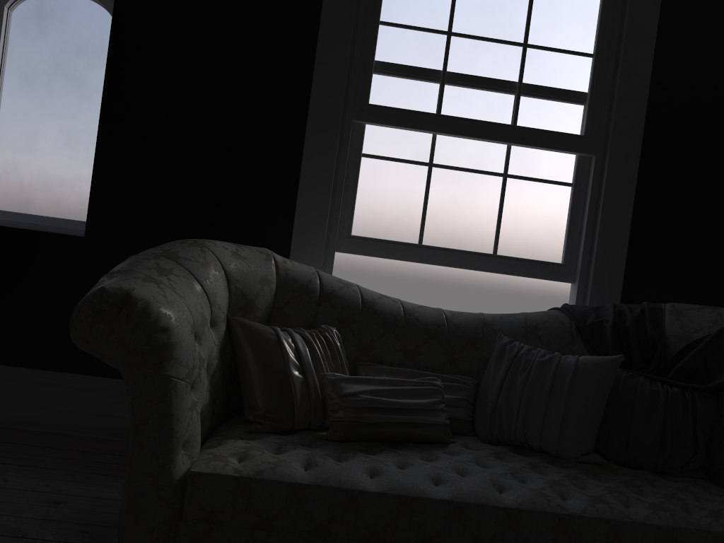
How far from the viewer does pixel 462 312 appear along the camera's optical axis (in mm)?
3046

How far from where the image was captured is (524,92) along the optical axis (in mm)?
3479

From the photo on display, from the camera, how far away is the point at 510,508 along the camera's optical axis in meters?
1.92

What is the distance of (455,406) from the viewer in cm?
265

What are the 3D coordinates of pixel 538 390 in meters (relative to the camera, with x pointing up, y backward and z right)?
(-0.43, -2.54, 0.71)

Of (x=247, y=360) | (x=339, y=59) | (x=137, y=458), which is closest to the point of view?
(x=137, y=458)

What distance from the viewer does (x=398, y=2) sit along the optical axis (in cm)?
343

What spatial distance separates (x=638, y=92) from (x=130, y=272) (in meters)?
2.87

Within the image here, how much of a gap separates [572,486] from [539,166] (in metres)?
1.98

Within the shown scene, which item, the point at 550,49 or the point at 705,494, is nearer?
the point at 705,494

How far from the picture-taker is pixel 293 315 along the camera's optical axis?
9.02 feet

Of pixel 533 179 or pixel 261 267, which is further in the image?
pixel 533 179

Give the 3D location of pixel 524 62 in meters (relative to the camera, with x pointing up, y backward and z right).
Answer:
(1.22, -3.47, 0.90)

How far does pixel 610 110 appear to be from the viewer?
350 centimetres

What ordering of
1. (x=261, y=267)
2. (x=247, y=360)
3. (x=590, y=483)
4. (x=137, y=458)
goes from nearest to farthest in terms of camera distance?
(x=137, y=458) → (x=590, y=483) → (x=247, y=360) → (x=261, y=267)

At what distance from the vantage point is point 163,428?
184cm

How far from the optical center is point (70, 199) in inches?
148

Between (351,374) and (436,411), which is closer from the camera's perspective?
(436,411)

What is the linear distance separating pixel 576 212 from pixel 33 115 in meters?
3.23

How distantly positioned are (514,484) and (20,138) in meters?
3.41

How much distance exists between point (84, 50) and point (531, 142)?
8.80ft

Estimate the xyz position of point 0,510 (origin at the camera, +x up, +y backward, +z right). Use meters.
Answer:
(-0.86, -2.38, -1.37)

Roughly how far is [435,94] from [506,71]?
0.42 meters
